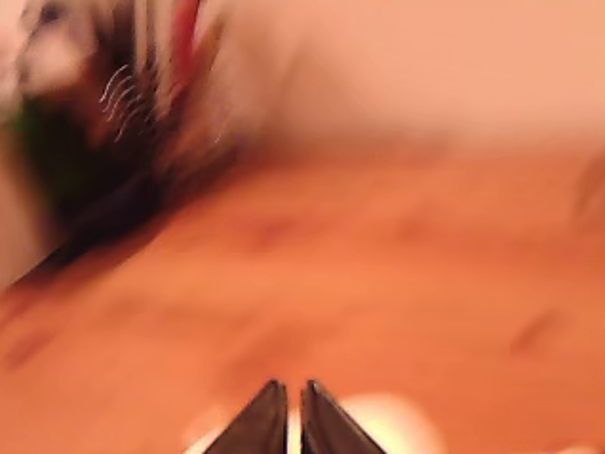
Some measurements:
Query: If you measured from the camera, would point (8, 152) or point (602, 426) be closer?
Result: Point (602, 426).
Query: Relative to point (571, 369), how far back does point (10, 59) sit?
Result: Roughly 47.6 centimetres.
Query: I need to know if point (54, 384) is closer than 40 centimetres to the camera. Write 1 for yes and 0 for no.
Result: 0
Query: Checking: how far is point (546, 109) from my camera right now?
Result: Roughly 84.8 centimetres.
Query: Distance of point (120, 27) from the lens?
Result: Roughly 100.0 centimetres.
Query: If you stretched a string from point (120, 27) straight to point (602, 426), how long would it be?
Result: Roughly 72.4 centimetres.
